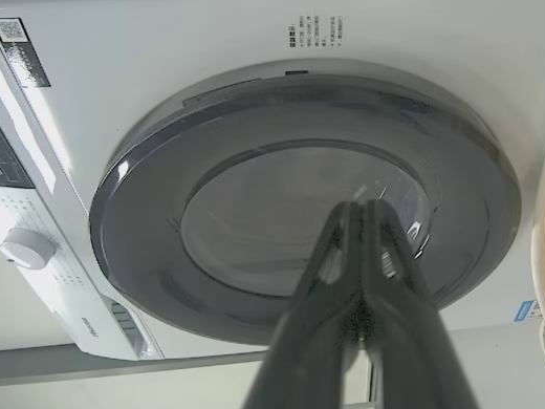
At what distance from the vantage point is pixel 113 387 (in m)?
2.560

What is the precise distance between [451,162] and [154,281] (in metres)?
0.379

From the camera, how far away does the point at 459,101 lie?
1.516ft

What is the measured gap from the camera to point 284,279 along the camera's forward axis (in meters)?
0.729

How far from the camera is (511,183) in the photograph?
1.671ft

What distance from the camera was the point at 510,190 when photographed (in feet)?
1.691

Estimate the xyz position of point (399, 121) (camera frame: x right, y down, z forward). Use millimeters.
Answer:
(112, -74, 449)

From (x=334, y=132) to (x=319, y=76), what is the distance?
0.069 metres

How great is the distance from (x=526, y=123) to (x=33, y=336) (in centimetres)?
241.5

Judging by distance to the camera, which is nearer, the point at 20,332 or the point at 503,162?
the point at 503,162

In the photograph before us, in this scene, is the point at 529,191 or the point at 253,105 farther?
the point at 529,191

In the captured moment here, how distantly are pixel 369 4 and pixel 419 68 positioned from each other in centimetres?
8.3

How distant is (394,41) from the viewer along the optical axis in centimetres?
42.7

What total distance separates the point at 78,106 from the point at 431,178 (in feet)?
1.164

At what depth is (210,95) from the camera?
1.472 ft

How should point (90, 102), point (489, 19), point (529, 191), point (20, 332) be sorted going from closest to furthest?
1. point (489, 19)
2. point (90, 102)
3. point (529, 191)
4. point (20, 332)

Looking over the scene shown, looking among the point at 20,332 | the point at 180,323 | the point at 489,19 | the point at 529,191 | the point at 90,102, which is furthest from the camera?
the point at 20,332

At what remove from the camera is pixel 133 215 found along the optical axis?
56.6 cm

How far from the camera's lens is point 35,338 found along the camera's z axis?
97.47 inches

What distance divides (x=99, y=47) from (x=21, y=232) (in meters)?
0.296

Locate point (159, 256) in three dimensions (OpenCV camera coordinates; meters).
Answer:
(-0.126, 0.057, 0.633)

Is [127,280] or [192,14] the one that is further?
[127,280]

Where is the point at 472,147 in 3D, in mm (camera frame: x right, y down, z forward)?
(188, -53, 467)
